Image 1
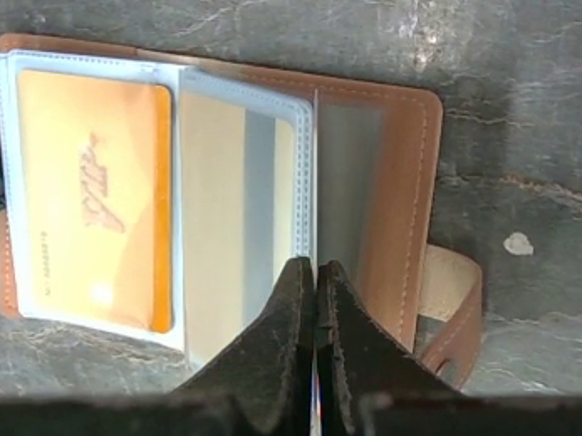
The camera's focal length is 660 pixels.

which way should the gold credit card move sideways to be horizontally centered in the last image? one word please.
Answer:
right
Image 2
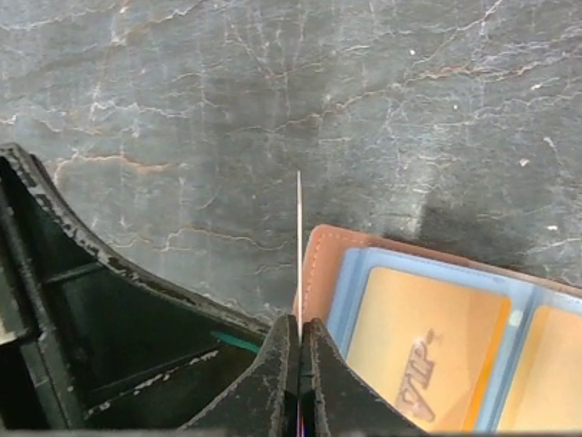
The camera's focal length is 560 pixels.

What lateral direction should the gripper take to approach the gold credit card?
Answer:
right
